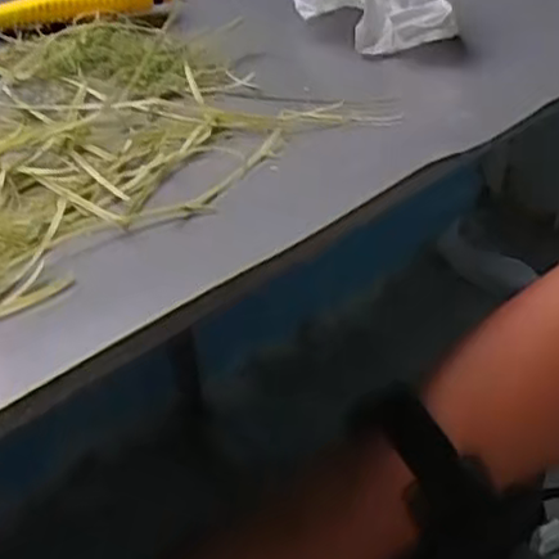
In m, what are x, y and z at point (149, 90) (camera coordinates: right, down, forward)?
(-0.071, -0.104, 0.467)

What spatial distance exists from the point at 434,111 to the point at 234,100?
4.35 inches

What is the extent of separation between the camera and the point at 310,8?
1.681ft

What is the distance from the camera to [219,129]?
0.426 m

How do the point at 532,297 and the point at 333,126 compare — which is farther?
the point at 333,126

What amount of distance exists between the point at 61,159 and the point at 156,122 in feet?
0.195

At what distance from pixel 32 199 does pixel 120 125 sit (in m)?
0.075

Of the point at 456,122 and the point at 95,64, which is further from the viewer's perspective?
the point at 95,64

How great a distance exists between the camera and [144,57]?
49.5cm

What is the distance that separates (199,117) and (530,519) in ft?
0.834

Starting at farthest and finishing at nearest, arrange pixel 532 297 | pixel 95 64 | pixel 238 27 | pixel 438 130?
pixel 238 27 → pixel 95 64 → pixel 438 130 → pixel 532 297

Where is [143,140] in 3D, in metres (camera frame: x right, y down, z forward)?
(-0.067, -0.068, 0.417)

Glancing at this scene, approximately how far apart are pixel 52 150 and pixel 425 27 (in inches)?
8.70

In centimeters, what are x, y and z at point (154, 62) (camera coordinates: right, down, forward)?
(-7.0, -12.3, 47.9)

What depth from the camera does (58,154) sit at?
0.402 metres

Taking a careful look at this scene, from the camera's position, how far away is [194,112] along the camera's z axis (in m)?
0.435

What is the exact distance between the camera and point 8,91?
457 mm

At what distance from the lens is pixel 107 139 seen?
1.382ft

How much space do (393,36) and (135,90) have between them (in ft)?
0.494

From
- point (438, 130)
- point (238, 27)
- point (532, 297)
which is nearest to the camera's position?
point (532, 297)

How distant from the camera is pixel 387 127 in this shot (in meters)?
0.417

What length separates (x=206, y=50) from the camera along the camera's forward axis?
0.502 meters

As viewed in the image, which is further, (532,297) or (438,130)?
(438,130)
